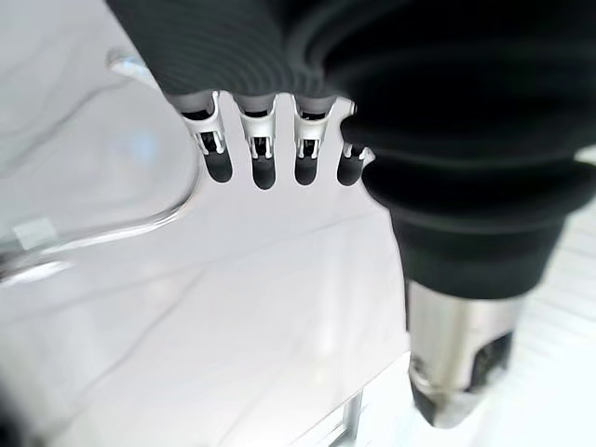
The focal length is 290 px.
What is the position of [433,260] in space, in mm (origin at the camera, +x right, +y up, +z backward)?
(24, -3, -53)

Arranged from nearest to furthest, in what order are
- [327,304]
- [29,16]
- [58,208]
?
[29,16] → [58,208] → [327,304]

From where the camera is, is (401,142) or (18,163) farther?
(18,163)

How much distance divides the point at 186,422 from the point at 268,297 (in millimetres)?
362

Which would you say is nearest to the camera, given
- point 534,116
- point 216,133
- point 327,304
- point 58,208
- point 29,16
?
point 534,116

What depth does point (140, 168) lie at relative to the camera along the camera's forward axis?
0.426 meters

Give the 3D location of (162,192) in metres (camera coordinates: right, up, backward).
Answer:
(-0.225, 0.079, -0.463)

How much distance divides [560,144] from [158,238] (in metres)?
0.537

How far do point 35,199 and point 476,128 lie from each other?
1.640ft

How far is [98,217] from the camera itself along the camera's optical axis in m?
0.431

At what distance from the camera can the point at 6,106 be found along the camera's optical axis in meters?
0.321

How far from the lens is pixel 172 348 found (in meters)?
0.593

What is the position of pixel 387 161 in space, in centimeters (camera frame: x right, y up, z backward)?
(1.8, 1.6, -5.9)

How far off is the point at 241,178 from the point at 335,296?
0.464m

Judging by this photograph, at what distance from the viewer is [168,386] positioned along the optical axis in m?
0.620

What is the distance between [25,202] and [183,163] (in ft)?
0.673

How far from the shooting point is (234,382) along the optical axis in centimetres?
73.0

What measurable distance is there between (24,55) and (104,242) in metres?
0.253

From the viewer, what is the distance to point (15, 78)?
319 mm

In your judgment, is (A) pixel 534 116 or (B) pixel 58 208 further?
(B) pixel 58 208

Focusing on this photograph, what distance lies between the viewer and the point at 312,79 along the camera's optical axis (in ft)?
0.214

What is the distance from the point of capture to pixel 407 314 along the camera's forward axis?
0.216 feet

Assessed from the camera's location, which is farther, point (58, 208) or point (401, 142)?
point (58, 208)
